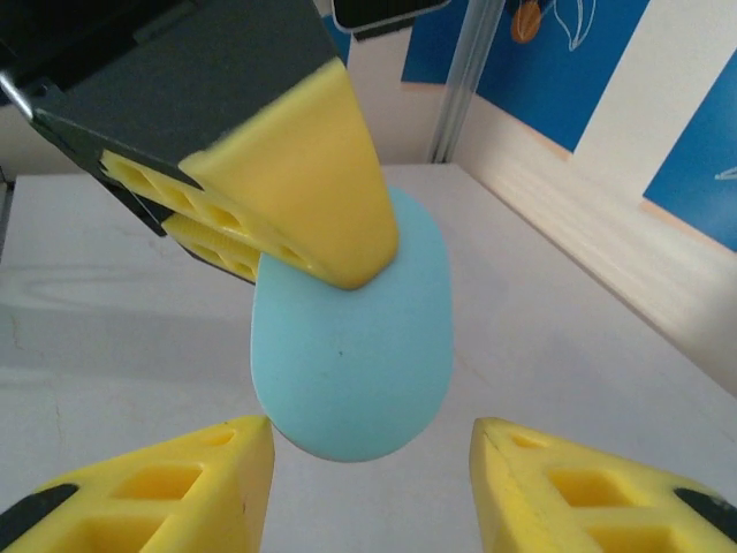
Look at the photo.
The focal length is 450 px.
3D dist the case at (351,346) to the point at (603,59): 69.2 centimeters
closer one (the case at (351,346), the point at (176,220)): the case at (351,346)
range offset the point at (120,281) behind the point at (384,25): 31.2 centimeters
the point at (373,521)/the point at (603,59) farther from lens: the point at (603,59)
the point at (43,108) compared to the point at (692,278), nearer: the point at (43,108)
